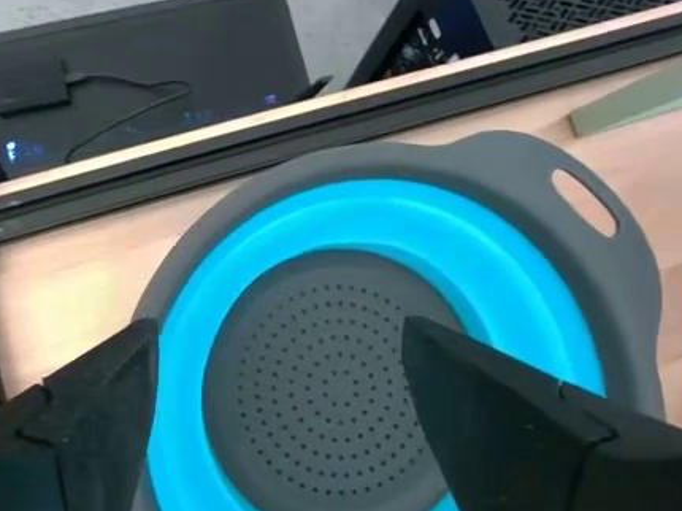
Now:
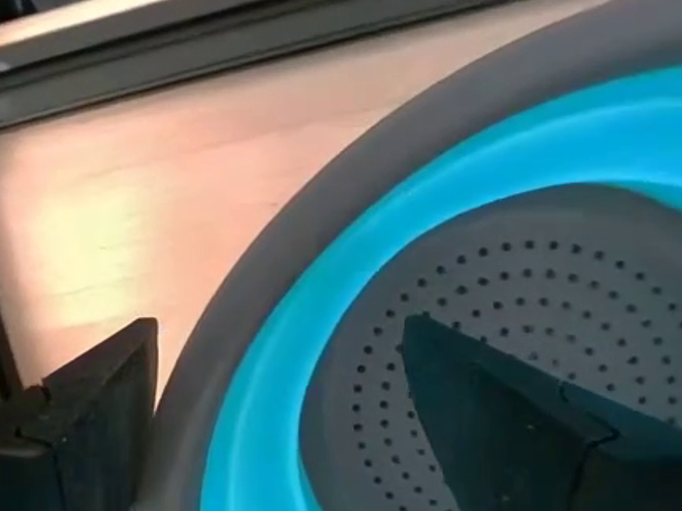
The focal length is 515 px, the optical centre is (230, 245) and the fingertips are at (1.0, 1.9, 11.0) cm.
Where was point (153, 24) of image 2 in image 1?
[105, 177]
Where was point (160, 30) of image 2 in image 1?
[108, 181]
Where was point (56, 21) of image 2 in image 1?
[47, 177]
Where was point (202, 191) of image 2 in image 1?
[133, 273]
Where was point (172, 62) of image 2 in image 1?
[114, 197]
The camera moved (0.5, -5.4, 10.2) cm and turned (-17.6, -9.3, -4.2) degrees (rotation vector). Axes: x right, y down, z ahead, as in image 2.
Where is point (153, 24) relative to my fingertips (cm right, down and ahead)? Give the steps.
Same point in image 1: (105, 177)
Lens distortion: small
Without the rotation = (105, 177) rotated by (17.6, 9.3, 4.2) degrees = (196, 1)
Disparity in x = 196 - 153 = 43 px
Pixels from centre = 196 - 230 = -34 px
Depth = (focal length × move right - pixels from centre × move ahead) / disparity = (515 × 0.5 - (-34) × 10.2) / 43 = (257.5 - (-346.8)) / 43 = 604.3 / 43 = 14.1 cm
Right of the camera = (x - centre x) × depth / focal length = (153 - 230) × 14.1 / 515 = -2.1 cm
Down from the camera = (y - centre y) × depth / focal length = (24 - 245) × 14.1 / 515 = -6.1 cm
From the fingertips = (right, down, depth) - fingertips = (-2.1, -6.1, 14.1) - (1.0, 1.9, 11.0) = (-3.1, -8.0, 3.1) cm
Is that point where the fingertips would close? no
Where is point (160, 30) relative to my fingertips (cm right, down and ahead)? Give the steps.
Same point in image 1: (108, 181)
Lens distortion: small
Without the rotation = (108, 181) rotated by (17.6, 9.3, 4.2) degrees = (199, 5)
Disparity in x = 199 - 160 = 39 px
Pixels from centre = 199 - 230 = -31 px
Depth = (focal length × move right - pixels from centre × move ahead) / disparity = (515 × 0.5 - (-31) × 10.2) / 39 = (257.5 - (-316.2)) / 39 = 573.7 / 39 = 14.7 cm
Right of the camera = (x - centre x) × depth / focal length = (160 - 230) × 14.7 / 515 = -2.0 cm
Down from the camera = (y - centre y) × depth / focal length = (30 - 245) × 14.7 / 515 = -6.1 cm
From the fingertips = (right, down, depth) - fingertips = (-2.0, -6.1, 14.7) - (1.0, 1.9, 11.0) = (-3.0, -8.0, 3.7) cm
Is that point where the fingertips would close? no
